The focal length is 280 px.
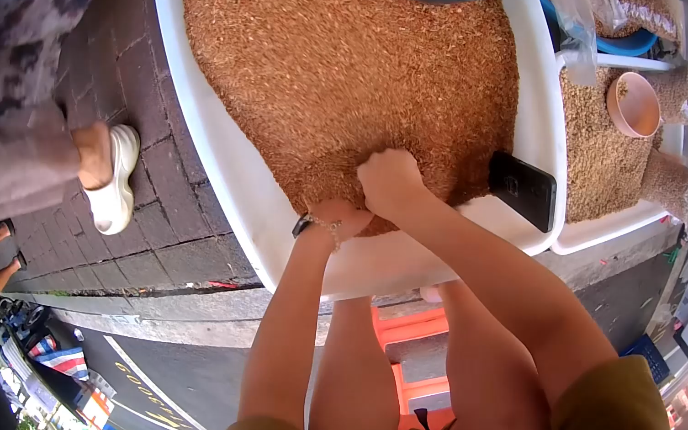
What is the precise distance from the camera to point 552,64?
7.98 inches

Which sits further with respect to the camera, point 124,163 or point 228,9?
point 124,163

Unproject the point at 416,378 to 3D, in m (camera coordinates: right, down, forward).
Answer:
(0.272, 0.631, 0.931)

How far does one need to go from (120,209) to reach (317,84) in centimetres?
48.5

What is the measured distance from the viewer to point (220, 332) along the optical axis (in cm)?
92.9

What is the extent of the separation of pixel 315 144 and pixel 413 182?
0.150m

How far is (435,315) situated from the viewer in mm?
652

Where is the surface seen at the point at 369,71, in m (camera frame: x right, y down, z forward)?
(0.028, -0.166, 0.296)

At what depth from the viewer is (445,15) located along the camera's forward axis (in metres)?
0.235

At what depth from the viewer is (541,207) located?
0.285 metres

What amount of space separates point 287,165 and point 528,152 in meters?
0.342

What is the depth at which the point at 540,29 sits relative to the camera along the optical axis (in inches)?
7.36

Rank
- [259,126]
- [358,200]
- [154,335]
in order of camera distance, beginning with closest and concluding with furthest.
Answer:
[259,126] → [358,200] → [154,335]

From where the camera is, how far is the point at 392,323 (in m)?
0.695

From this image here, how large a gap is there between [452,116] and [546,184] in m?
0.155

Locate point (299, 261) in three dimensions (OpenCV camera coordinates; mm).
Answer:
(-53, 54, 328)

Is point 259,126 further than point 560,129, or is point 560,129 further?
point 259,126

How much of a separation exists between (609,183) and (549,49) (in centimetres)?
32.6

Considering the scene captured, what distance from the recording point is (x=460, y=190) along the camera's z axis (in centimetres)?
43.3

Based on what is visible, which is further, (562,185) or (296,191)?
(296,191)

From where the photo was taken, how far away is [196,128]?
0.280 metres

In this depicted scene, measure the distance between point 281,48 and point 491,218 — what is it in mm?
353

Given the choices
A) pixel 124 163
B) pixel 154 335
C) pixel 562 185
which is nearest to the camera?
pixel 562 185
